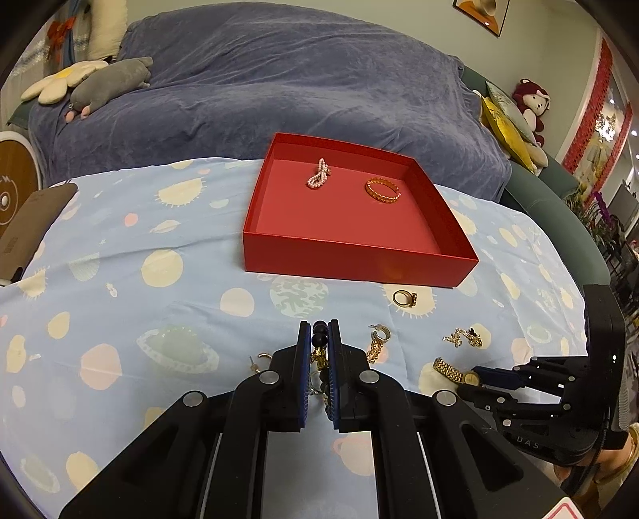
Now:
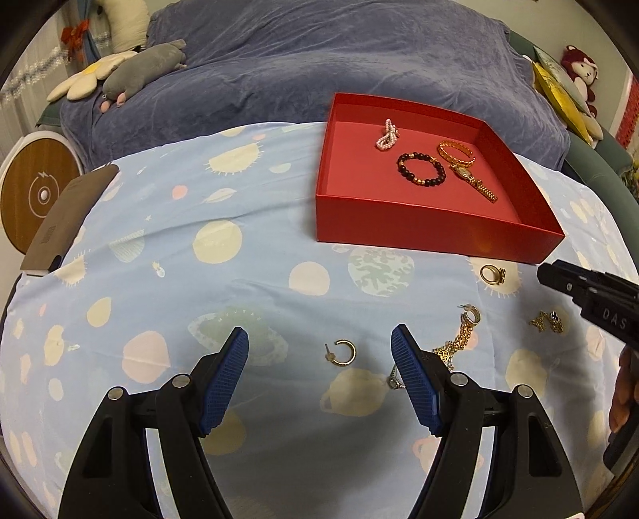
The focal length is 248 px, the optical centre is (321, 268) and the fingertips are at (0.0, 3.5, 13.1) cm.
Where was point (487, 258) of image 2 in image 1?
[401, 284]
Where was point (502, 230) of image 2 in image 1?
[415, 259]
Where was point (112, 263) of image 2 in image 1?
[70, 281]
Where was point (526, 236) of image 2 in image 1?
[440, 263]
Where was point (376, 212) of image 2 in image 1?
[295, 247]
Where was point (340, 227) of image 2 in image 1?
[265, 259]
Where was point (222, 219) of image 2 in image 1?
[166, 248]
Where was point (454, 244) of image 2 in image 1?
[369, 273]
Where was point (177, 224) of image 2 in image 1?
[128, 250]
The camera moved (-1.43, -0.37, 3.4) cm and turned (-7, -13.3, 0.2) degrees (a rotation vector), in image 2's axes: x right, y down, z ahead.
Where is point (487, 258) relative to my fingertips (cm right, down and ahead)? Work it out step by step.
Match in image 1: (401, 284)
Lens distortion: too large to triangulate
Estimated depth ≈ 19.4 cm
Right of the camera ≈ 15.6 cm
Down from the camera ≈ -0.9 cm
Offset = (right, down, depth) − fingertips = (15.6, -0.9, 19.4) − (0.0, 3.5, 13.1) = (15.6, -4.4, 6.3) cm
If I closed now, would that point be between the fingertips? no
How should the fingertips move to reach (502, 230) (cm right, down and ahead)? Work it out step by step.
Match in image 1: (415, 259)
Lens distortion: too large to triangulate
Estimated depth ≈ 16.1 cm
Right of the camera ≈ 14.8 cm
Down from the camera ≈ -3.1 cm
Offset = (right, down, depth) − fingertips = (14.8, -3.1, 16.1) − (0.0, 3.5, 13.1) = (14.8, -6.6, 3.0) cm
If I closed now, would that point be between the fingertips? no
